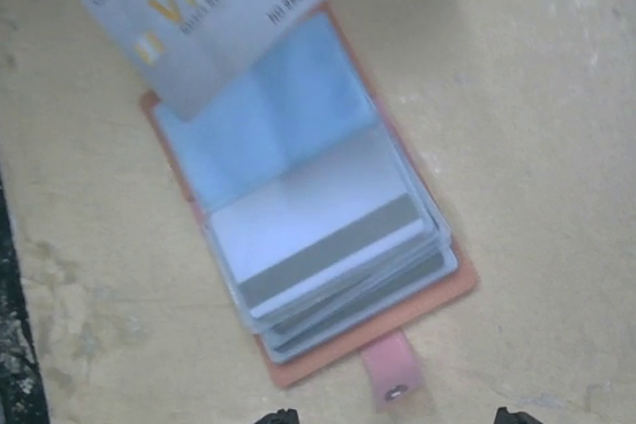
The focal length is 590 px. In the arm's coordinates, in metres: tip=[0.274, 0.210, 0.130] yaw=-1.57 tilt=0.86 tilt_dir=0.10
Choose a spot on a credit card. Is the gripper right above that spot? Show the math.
Credit card: pixel (209, 14)
Where the gripper would land: (428, 365)
Offset right in the image ~ -0.067 m
Offset up in the image ~ 0.120 m
Image right, in the arm's axes = (cos(yaw), sin(yaw)) = (cos(-1.57), sin(-1.57)) = (0.001, -1.000)
Image up, in the arm's axes = (-sin(yaw), cos(yaw)) = (1.000, 0.001)
Move = offset right * image right + offset up * image up = -0.067 * (0.001, -1.000) + 0.120 * (1.000, 0.001) = (0.120, 0.067) m
New position = tip + move = (0.274, 0.210) + (0.120, 0.067) = (0.394, 0.277) m
Distance to move = sqrt(0.120**2 + 0.067**2) = 0.137 m
Lined up (within 0.02 m)? 0.137 >= 0.02, so no
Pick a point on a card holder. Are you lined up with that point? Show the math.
Card holder: pixel (311, 224)
Where the gripper would land: (428, 365)
Offset right in the image ~ -0.051 m
Offset up in the image ~ 0.062 m
Image right, in the arm's axes = (cos(yaw), sin(yaw)) = (cos(-1.57), sin(-1.57)) = (0.001, -1.000)
Image up, in the arm's axes = (-sin(yaw), cos(yaw)) = (1.000, 0.001)
Move = offset right * image right + offset up * image up = -0.051 * (0.001, -1.000) + 0.062 * (1.000, 0.001) = (0.062, 0.051) m
New position = tip + move = (0.274, 0.210) + (0.062, 0.051) = (0.336, 0.261) m
Distance to move = sqrt(0.062**2 + 0.051**2) = 0.080 m
Lined up (within 0.02 m)? 0.080 >= 0.02, so no
